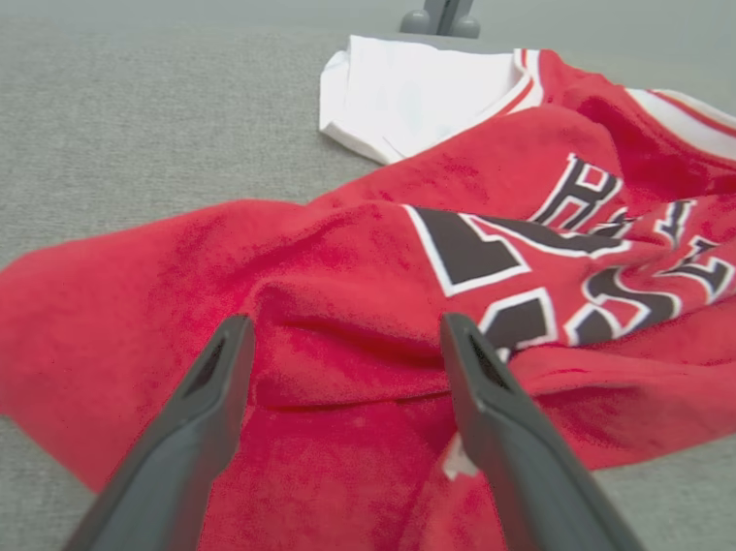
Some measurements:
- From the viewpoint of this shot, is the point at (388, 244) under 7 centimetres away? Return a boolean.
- false
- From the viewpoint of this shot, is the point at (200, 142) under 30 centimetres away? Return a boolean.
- true
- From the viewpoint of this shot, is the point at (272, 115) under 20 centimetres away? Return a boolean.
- false
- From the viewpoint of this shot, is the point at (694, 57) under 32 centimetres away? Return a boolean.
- false
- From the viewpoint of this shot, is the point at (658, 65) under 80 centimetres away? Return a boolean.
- true
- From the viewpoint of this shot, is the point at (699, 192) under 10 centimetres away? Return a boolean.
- false
